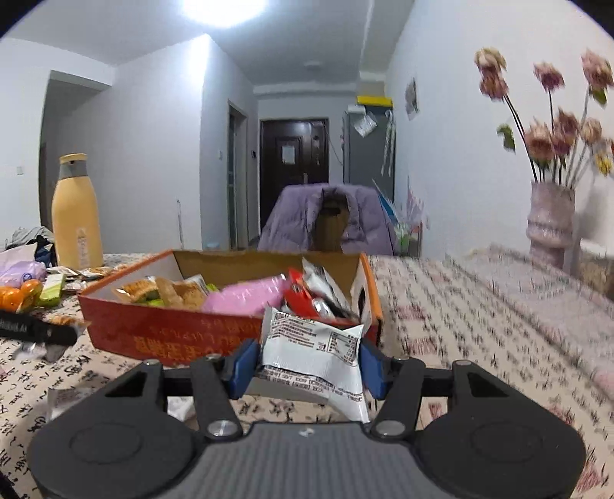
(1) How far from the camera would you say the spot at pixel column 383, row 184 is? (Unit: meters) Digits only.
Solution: 2.94
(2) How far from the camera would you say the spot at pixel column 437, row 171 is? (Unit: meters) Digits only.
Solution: 1.60
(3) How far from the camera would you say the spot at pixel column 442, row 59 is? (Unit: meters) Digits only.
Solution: 1.19
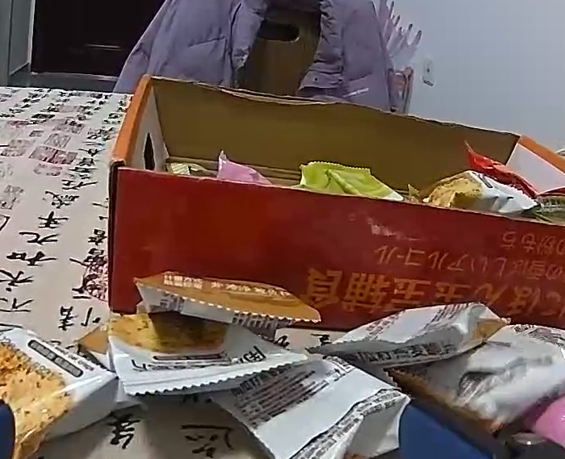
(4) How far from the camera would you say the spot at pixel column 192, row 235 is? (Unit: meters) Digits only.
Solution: 0.26
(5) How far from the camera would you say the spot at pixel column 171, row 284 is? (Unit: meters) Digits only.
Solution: 0.21
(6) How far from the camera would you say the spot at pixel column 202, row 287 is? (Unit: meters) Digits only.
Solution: 0.21
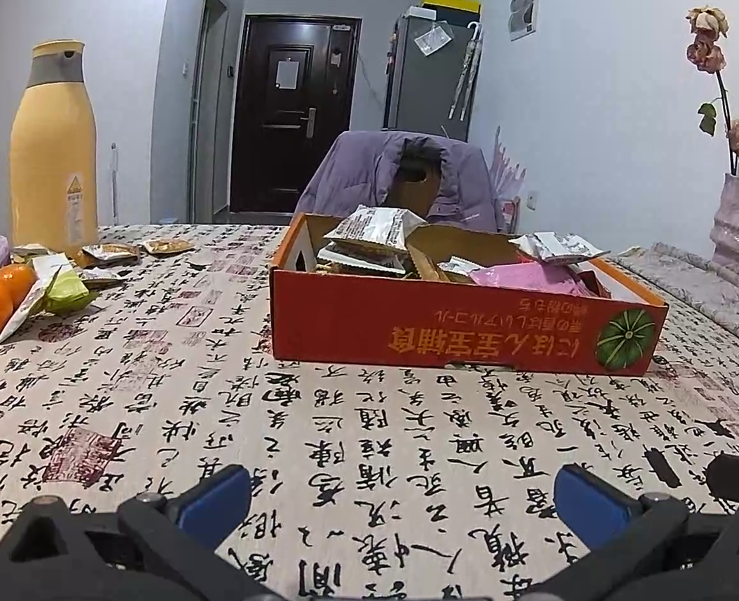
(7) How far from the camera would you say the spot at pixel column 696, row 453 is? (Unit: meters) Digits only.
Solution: 0.27
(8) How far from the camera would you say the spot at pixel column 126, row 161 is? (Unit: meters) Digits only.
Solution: 2.52
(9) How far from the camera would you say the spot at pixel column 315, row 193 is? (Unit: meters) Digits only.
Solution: 1.35
